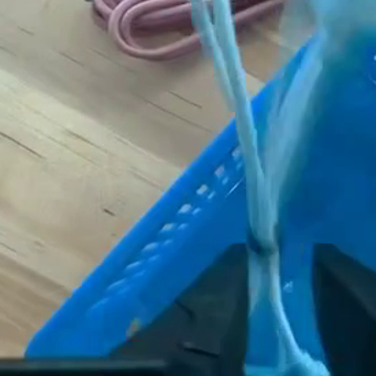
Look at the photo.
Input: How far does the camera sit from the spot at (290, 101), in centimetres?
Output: 11.6
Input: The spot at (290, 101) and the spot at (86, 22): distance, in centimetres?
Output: 9.2
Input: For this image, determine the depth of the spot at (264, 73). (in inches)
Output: 6.6
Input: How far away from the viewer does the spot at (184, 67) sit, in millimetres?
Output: 169
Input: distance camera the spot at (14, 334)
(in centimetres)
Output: 17.0
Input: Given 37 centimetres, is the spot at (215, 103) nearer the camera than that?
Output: yes
